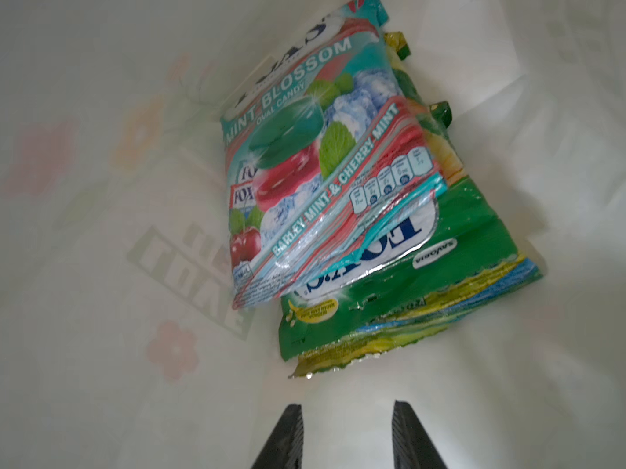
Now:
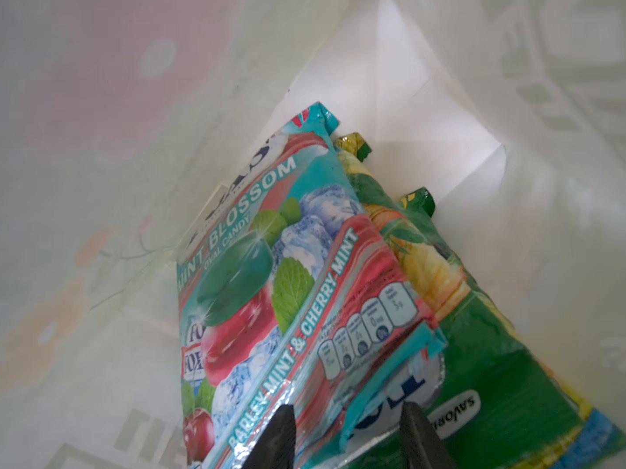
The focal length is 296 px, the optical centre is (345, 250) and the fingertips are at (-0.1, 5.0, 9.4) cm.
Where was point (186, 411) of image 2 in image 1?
[235, 230]
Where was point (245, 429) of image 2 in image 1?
[286, 242]
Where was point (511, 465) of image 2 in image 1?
[466, 282]
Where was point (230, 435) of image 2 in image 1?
[274, 245]
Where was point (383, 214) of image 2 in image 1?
[414, 106]
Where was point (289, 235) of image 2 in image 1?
[340, 103]
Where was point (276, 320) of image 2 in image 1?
[320, 169]
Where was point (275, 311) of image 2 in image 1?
[320, 161]
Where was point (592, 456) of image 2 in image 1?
[517, 281]
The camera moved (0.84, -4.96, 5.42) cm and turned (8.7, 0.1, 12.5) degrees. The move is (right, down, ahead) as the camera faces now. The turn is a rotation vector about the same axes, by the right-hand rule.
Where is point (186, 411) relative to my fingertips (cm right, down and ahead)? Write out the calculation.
In image 1: (235, 230)
Lens distortion: small, but non-square pixels can throw off triangulation
Depth by eye ~ 14.2 cm
Right of the camera ~ -7.6 cm
Down from the camera ~ 7.1 cm
Offset = (right, down, depth) - fingertips = (-7.6, 7.1, 14.2) - (-0.1, 5.0, 9.4) = (-7.5, 2.1, 4.8) cm
Between the fingers? no
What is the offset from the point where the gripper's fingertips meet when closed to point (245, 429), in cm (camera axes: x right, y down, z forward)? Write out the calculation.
In image 1: (286, 242)
Lens distortion: small, but non-square pixels can throw off triangulation
Depth by eye ~ 12.2 cm
Right of the camera ~ -4.1 cm
Down from the camera ~ 6.9 cm
Offset = (right, down, depth) - fingertips = (-4.1, 6.9, 12.2) - (-0.1, 5.0, 9.4) = (-4.0, 1.9, 2.8) cm
Between the fingers? no
